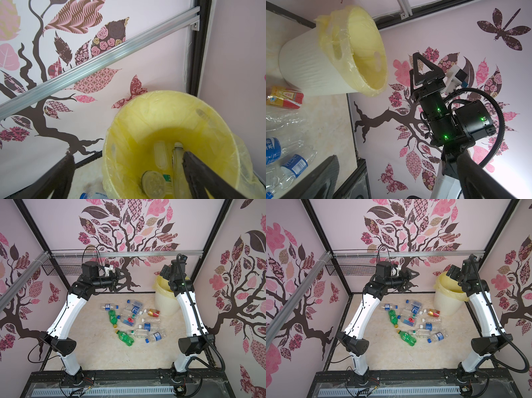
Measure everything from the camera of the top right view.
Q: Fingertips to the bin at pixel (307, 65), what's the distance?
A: ~16.3 in
